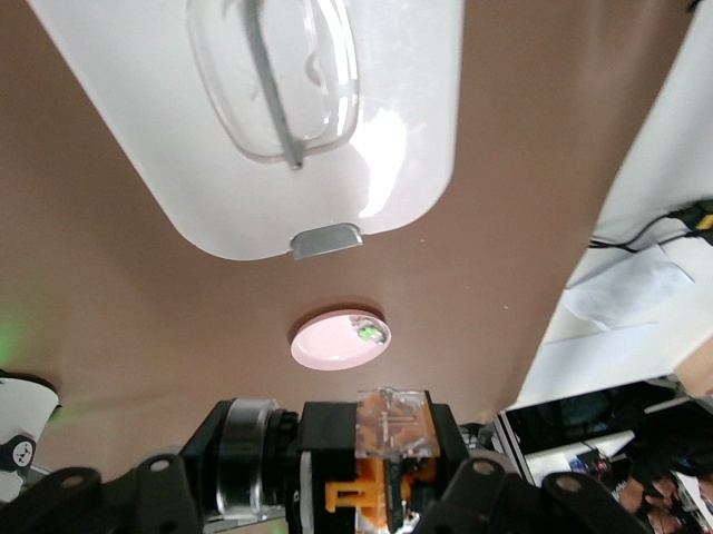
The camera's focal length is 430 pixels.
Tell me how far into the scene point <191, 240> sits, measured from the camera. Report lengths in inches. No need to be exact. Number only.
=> 14
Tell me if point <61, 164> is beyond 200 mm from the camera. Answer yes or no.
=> yes
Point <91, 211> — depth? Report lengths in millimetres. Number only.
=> 503
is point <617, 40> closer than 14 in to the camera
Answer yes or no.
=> no
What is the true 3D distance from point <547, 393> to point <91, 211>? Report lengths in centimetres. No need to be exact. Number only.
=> 125
